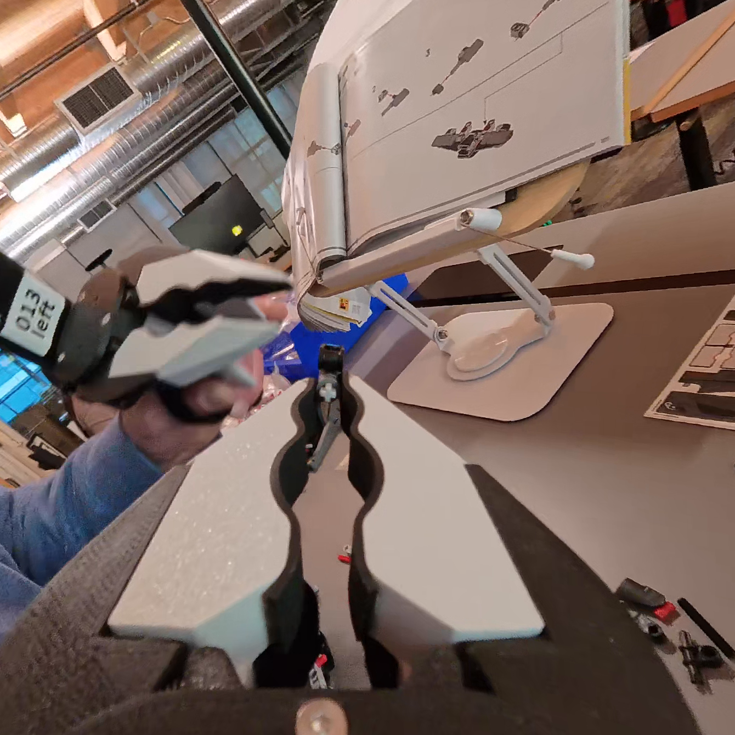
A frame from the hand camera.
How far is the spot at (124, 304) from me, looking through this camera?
23.8 centimeters.

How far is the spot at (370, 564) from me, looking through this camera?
6.9 centimeters.

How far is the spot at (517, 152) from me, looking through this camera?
34.2 centimeters.

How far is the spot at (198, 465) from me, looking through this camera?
8.9 centimeters.

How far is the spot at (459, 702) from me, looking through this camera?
4.8 centimeters.

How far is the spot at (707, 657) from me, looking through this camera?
21.1 centimeters.

